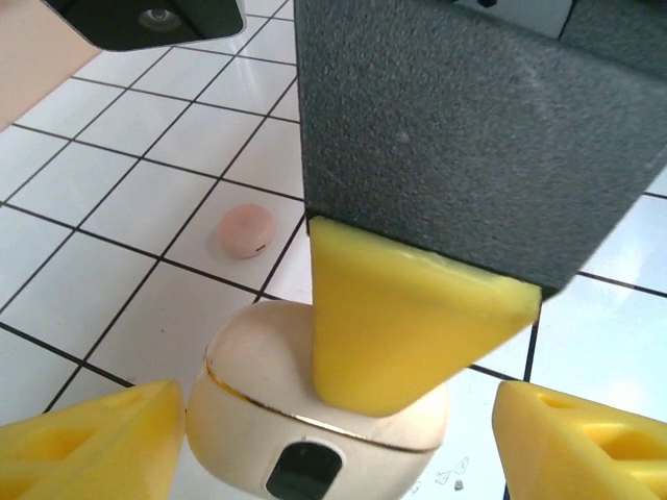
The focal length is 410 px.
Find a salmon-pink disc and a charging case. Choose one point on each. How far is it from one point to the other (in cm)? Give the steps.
Salmon-pink disc: pixel (246, 229), depth ~ 34.0 cm
Charging case: pixel (263, 432), depth ~ 7.6 cm
Gap across the image ~ 7.8 cm
Depth gap = 34.0 - 7.6 = 26.4 cm
Total distance = sqrt(gap across the image**2 + depth gap**2) = sqrt(7.8**2 + 26.4**2) = 27.5 cm
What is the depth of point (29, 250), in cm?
37.5
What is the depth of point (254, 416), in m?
0.076
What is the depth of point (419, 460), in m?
0.081
